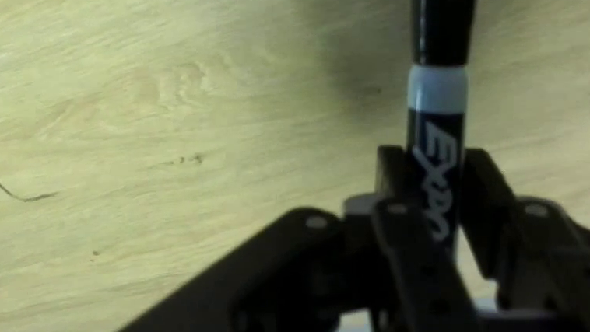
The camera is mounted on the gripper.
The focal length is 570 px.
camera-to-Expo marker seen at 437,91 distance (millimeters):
159
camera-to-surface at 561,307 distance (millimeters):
94
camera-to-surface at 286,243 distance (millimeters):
114
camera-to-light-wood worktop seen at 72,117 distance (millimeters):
349
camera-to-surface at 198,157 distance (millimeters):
379
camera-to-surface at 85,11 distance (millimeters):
295
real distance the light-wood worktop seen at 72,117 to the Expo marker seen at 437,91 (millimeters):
258
